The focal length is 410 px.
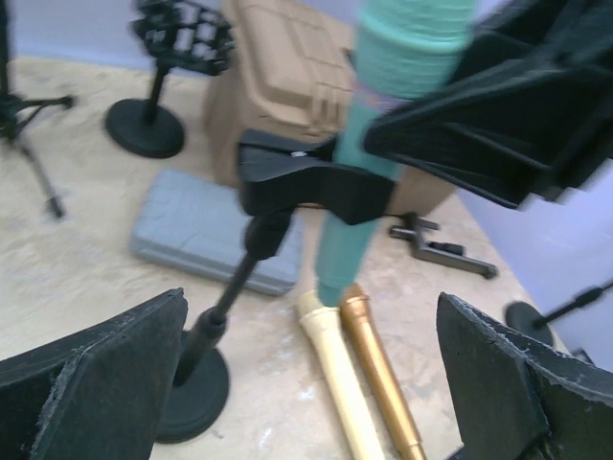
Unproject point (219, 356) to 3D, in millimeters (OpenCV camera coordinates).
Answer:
(-92, 136, 445)

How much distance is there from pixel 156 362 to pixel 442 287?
0.64 metres

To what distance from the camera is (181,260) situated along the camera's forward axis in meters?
0.47

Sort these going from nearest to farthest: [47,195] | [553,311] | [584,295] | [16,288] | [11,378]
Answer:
1. [11,378]
2. [16,288]
3. [47,195]
4. [584,295]
5. [553,311]

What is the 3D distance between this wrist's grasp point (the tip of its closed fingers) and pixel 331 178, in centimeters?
7.6

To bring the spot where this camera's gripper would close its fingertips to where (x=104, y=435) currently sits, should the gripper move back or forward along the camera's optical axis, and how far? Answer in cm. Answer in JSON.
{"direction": "back", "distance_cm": 5.2}

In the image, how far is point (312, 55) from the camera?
19.61 inches

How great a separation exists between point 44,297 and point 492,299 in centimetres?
68.4

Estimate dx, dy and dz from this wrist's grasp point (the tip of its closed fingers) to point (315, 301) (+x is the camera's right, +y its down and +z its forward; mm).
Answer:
(10, 61, 354)

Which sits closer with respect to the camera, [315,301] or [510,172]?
[510,172]

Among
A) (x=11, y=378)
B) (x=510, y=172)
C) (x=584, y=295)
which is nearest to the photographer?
(x=11, y=378)

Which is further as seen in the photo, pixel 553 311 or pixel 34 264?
pixel 553 311

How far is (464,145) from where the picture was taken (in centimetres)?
17.2

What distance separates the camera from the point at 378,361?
0.50 metres

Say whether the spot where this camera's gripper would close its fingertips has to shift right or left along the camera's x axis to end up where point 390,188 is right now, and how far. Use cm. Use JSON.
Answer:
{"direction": "right", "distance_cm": 4.1}

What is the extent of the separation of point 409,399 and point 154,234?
37.6cm

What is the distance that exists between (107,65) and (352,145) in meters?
0.60

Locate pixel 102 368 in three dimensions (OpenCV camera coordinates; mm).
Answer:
(-46, 31, 95)

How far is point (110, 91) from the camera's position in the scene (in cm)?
62.4

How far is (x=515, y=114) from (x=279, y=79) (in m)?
0.32

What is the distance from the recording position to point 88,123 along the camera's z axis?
0.57m

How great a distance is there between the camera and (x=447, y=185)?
68.6cm

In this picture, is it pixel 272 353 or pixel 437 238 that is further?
pixel 437 238

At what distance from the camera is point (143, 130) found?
584mm

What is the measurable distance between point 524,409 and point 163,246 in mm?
429

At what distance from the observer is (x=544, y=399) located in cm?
7.1

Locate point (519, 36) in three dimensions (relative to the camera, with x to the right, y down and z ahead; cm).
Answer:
(9.1, -8.2, 16.8)
